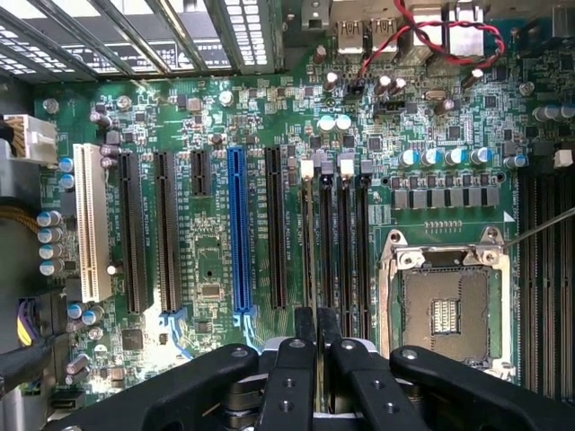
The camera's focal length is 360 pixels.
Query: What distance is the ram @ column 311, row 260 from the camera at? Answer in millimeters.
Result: Close to 202 millimeters.
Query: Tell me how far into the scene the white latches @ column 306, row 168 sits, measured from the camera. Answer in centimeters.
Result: Around 18.5 centimeters.
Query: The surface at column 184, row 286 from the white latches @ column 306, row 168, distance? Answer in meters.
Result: Estimated: 0.099 meters.
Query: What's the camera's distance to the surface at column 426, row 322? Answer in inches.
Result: Around 8.0 inches.
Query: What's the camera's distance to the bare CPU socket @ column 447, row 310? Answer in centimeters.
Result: About 20.5 centimeters from the camera.
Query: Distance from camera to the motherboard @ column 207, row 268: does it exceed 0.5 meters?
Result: Nope.
